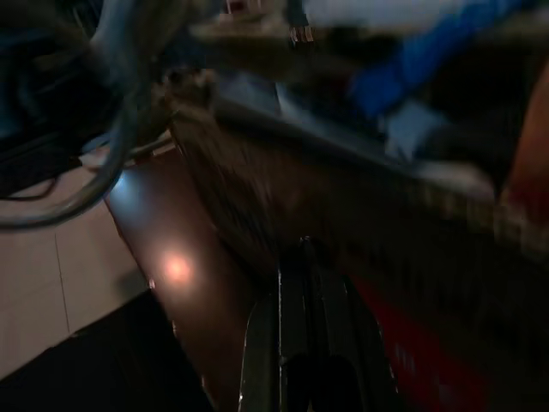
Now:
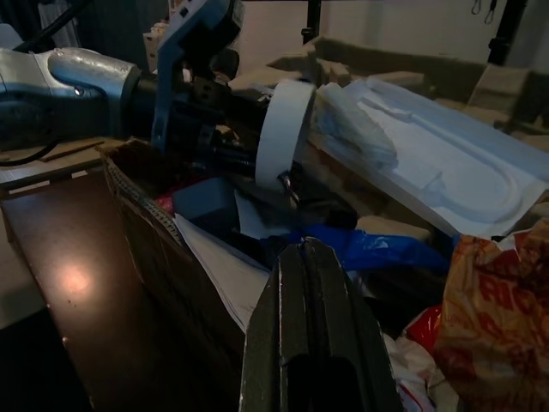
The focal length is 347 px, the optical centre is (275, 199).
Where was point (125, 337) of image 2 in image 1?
[203, 275]
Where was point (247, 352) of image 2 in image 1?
on the gripper
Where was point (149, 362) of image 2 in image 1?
[226, 293]
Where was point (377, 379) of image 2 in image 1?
on the gripper
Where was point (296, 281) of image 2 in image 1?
on the gripper
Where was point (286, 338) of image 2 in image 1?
on the gripper
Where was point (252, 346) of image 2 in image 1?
on the gripper
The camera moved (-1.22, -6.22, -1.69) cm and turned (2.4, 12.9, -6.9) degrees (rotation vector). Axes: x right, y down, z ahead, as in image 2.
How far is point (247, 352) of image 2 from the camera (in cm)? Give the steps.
Match in image 1: it moves with the camera, so can't triangulate
Depth by eye ≈ 7.3 cm
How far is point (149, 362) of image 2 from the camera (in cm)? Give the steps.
Match in image 1: (226, 293)
Lens distortion: small
Without the rotation = (226, 293) rotated by (-2.4, -12.9, 6.9) degrees = (128, 303)
Parallax in y = 303 - 362 = -59 px
Pixels from centre = 303 - 199 = 104 px
Depth = (focal length × move down - pixels from centre × move ahead) / parallax = (347 × (-6.22) - 104 × (-1.69)) / (-59) = (-2158.34 - (-175.76)) / (-59) = -1982.58 / (-59) = 33.6 cm
